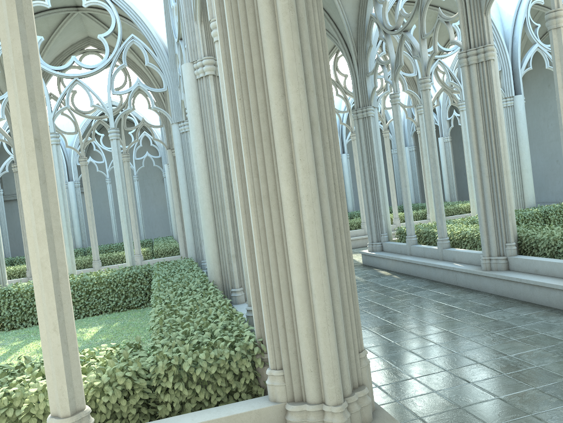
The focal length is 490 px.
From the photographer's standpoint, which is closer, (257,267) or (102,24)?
(257,267)

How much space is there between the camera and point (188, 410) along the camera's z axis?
354 cm

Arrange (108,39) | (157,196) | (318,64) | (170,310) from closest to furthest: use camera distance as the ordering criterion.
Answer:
(318,64) → (170,310) → (108,39) → (157,196)

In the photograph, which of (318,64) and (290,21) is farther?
(318,64)

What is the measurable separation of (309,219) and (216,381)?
151 centimetres

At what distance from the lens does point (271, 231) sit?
130 inches

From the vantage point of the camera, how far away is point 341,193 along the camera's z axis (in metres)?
3.49

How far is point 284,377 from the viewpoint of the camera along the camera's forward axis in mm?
3334

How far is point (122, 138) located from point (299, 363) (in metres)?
13.8

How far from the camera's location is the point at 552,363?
489cm

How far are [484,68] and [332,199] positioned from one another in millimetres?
5960

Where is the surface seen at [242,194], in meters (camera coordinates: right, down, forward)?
(-0.30, -0.13, 3.74)

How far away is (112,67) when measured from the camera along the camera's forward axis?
1111cm

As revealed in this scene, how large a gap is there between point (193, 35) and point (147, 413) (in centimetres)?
519

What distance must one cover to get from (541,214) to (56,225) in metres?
12.7

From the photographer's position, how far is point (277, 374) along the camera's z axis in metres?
3.33

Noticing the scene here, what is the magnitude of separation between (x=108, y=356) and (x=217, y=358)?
884 mm

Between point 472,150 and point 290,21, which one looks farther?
point 472,150

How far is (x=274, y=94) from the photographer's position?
3.20 metres

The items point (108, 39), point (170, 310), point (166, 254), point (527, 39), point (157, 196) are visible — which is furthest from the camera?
point (157, 196)

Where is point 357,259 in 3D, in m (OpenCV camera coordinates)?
(2.21, 1.39, 14.25)

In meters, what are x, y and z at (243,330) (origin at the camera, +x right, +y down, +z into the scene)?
(-0.33, 1.01, 4.18)

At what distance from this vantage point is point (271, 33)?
3189 millimetres
